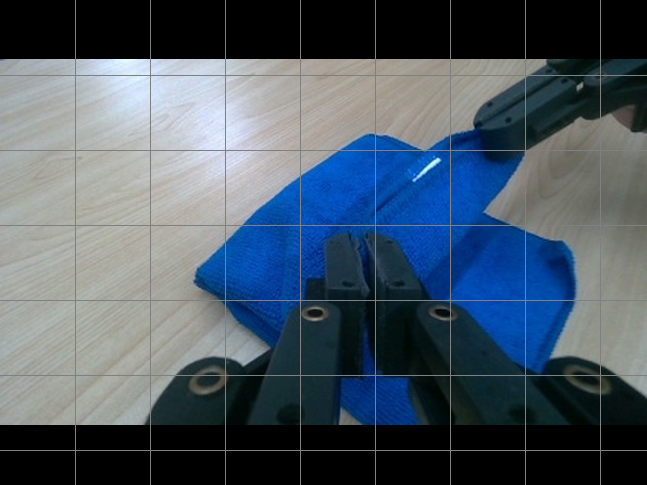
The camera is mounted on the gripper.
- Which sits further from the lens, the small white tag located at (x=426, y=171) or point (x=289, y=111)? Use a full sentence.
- In this photo, of point (x=289, y=111) and the small white tag located at (x=426, y=171), the more distant one is point (x=289, y=111).
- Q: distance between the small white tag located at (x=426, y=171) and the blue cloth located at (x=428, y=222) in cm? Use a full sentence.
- A string stretched from the small white tag located at (x=426, y=171) to the blue cloth located at (x=428, y=222) would measure 3.3 centimetres.
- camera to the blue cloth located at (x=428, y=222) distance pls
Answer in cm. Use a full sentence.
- The camera sees the blue cloth located at (x=428, y=222) at a depth of 14.4 centimetres.
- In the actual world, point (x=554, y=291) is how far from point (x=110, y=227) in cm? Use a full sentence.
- Going straight from point (x=554, y=291) to point (x=110, y=227) covers 26.1 centimetres.
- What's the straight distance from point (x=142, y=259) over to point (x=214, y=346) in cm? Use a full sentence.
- Measured point to point, point (x=142, y=259) and point (x=214, y=346) are 7.1 centimetres apart.
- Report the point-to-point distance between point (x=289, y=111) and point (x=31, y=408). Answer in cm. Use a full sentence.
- As the crow flies, point (x=289, y=111) to point (x=31, y=408) is 25.3 centimetres.
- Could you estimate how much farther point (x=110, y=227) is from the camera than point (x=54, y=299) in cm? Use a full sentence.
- The distance from the camera to point (x=110, y=227) minus the distance to point (x=54, y=299) comes out to 3.0 centimetres.
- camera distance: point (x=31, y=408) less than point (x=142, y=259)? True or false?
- true
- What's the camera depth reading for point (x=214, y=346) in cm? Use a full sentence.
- The camera is separated from point (x=214, y=346) by 16.2 centimetres.
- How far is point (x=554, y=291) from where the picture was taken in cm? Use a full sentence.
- The photo places point (x=554, y=291) at a depth of 18.0 centimetres.
